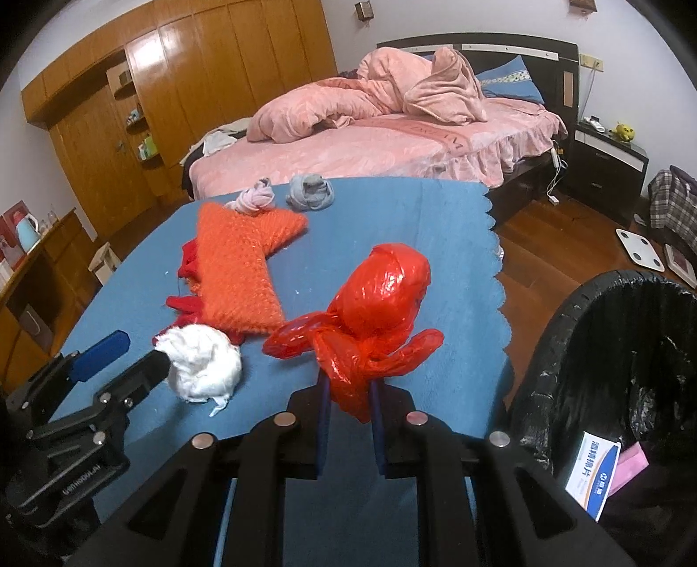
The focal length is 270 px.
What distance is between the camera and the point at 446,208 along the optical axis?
287 millimetres

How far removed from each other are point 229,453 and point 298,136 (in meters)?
1.011

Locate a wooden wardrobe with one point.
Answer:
(182, 85)

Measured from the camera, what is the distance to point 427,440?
6.2 centimetres

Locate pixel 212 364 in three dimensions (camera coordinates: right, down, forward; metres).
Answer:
(-0.086, 0.050, 0.150)

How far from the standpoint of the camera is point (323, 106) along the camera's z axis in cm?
84.3

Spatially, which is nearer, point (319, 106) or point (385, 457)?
point (385, 457)

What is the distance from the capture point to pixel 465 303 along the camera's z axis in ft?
0.620

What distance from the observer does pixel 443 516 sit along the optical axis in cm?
3.7

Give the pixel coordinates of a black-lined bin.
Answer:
(623, 359)

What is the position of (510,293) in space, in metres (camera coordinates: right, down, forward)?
(0.547, 0.026, 0.801)

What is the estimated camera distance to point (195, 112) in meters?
2.100

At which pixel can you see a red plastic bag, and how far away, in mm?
[376,314], 106 mm

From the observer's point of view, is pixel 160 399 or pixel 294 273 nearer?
pixel 160 399

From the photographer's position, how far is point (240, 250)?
0.217m

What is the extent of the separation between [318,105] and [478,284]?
927 millimetres

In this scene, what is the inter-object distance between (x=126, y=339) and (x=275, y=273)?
0.492 ft

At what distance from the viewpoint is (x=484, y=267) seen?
0.717ft

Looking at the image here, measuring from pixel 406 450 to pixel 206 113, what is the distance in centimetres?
322.6

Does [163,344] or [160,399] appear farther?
[160,399]
